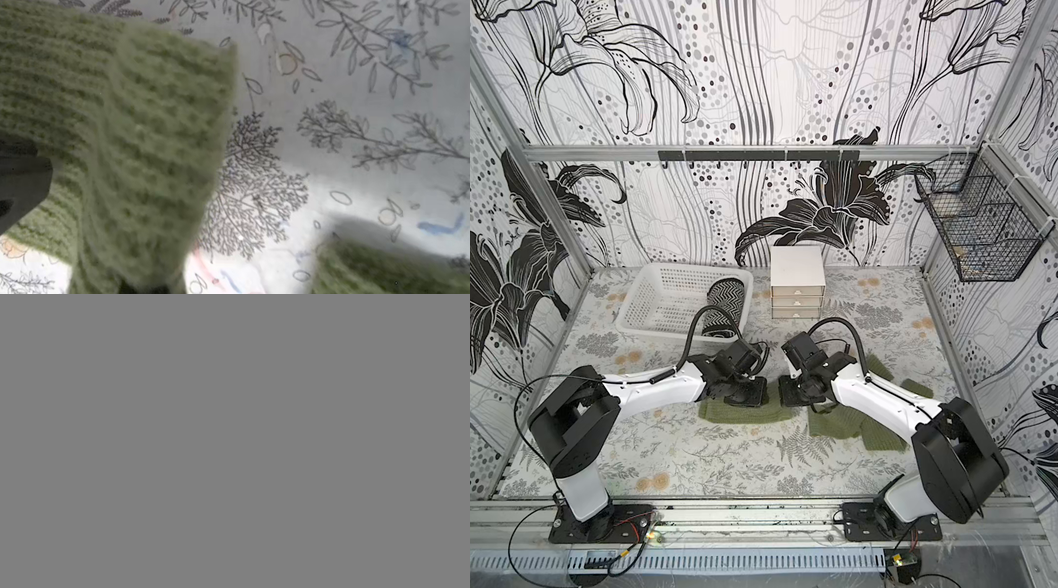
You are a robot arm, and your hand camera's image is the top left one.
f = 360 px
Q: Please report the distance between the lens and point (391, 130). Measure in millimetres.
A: 150 millimetres.
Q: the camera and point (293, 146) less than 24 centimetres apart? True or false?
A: True.
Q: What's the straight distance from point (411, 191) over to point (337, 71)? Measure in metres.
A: 0.048 metres.
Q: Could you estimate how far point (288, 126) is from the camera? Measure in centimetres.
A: 15.1 centimetres.
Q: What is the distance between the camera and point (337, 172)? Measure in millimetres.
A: 155 millimetres.
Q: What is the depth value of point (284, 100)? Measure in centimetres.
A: 14.9 centimetres.
